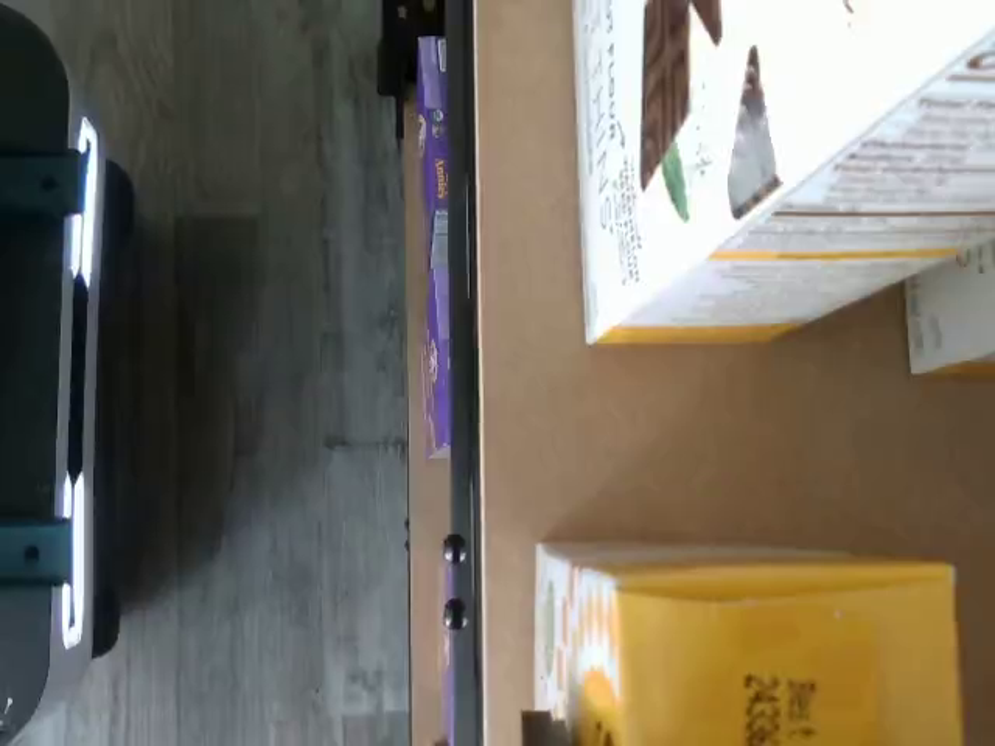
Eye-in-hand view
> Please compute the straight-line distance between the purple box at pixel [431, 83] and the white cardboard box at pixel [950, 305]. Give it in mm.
~570 millimetres
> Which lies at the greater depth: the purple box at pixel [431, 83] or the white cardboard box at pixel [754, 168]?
the purple box
